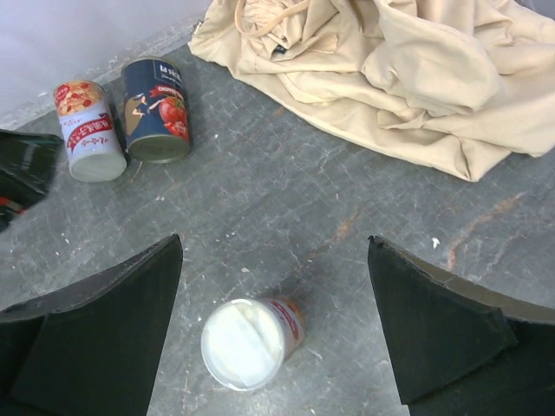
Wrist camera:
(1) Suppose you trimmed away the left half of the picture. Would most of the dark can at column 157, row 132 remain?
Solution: no
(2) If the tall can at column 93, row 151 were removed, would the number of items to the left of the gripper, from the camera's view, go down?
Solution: yes
